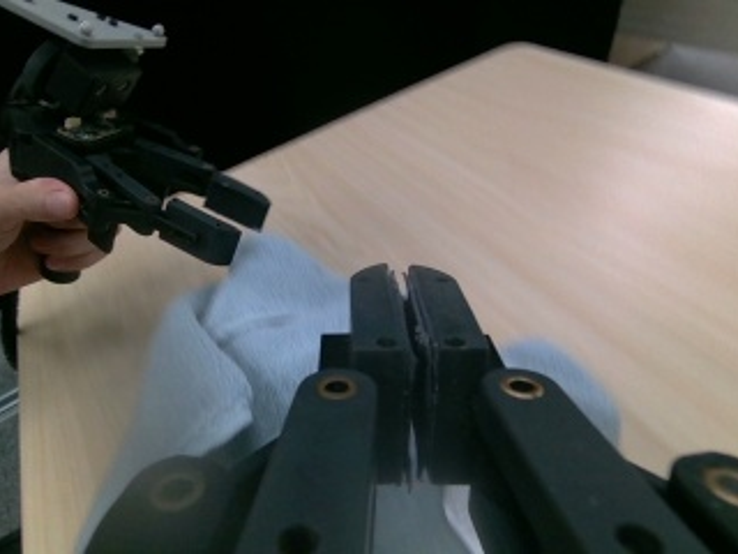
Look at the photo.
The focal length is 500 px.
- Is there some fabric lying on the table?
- Yes, there is fabric lying on the table.
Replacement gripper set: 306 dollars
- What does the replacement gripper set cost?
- 306 dollars
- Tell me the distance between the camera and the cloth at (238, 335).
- 29.9 centimeters
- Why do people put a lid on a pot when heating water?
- A lid keeps the heat in, so the water boils faster.
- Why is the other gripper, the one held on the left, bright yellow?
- The gripper held on the left is mostly black, not bright yellow.
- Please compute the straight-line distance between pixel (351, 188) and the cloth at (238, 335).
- 17.5 centimeters
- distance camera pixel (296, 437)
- 5.9 centimeters
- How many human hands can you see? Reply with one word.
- One
